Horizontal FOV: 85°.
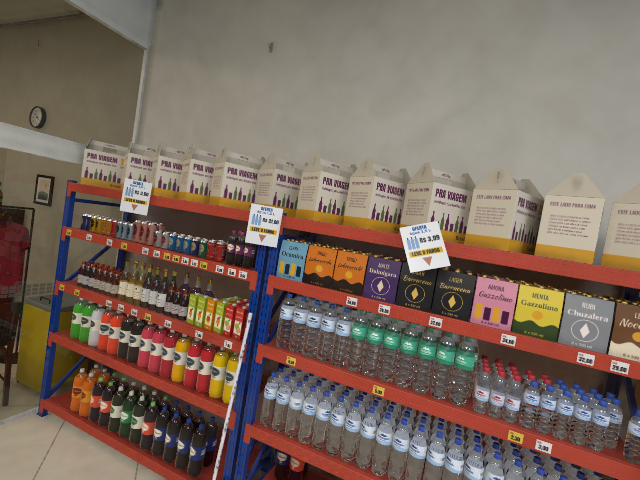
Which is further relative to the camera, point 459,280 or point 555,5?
point 555,5

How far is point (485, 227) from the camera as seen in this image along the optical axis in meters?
1.717

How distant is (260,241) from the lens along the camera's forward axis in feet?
6.816

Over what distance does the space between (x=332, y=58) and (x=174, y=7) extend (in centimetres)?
179.6

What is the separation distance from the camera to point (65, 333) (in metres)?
2.947

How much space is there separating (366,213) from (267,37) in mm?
1950

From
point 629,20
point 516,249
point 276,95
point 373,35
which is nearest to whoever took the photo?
point 516,249

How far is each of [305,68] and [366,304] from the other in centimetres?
194.3

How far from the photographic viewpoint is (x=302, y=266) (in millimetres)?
2053

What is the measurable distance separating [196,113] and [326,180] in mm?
1811

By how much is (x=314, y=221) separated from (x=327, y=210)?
0.110 meters

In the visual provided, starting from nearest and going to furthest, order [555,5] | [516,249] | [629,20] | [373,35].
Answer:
1. [516,249]
2. [629,20]
3. [555,5]
4. [373,35]

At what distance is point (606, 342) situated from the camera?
1.491m

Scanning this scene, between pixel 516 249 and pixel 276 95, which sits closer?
pixel 516 249

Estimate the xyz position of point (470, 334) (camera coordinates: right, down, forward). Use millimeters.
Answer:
(728, 457, 1681)

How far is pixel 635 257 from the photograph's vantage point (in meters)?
1.484

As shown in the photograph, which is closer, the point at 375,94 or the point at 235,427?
the point at 235,427

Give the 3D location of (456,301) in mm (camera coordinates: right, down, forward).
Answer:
(677, 305, 1725)

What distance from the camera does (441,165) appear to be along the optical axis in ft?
7.664

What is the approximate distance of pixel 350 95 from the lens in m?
2.594

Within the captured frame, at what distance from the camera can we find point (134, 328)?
8.513 feet

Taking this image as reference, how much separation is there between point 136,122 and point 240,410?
284.5cm

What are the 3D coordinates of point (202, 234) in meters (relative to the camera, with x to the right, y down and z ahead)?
(-1.049, -0.049, 3.104)
